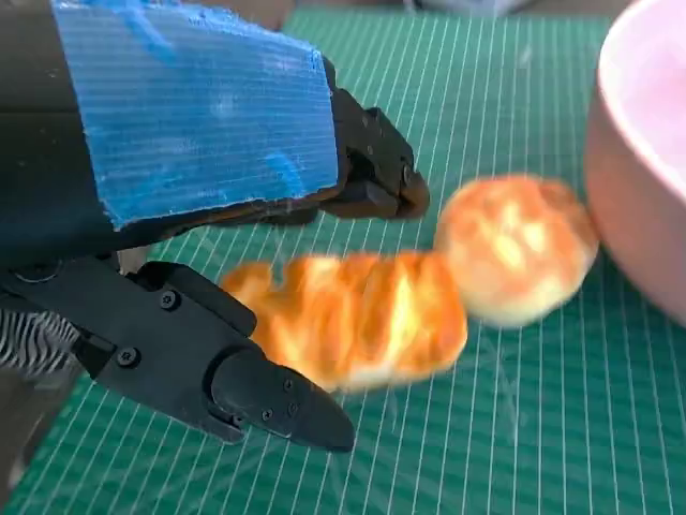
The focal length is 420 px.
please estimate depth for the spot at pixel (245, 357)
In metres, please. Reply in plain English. Along the camera's viewing axis, the spot at pixel (245, 357) is 0.088 m out.
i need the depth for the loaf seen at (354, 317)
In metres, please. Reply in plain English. The loaf seen at (354, 317) lies at roughly 0.169 m from the camera.
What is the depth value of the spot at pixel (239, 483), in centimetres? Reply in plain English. The spot at pixel (239, 483) is at a depth of 17.9 cm.
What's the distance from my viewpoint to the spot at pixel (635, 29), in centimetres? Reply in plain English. From where the picture was taken, the spot at pixel (635, 29) is about 18.8 cm away.
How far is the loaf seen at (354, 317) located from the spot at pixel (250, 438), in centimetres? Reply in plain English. Measured in 3D, the distance from the loaf seen at (354, 317) to the spot at pixel (250, 438) is 7.6 cm.
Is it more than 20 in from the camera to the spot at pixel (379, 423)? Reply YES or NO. NO
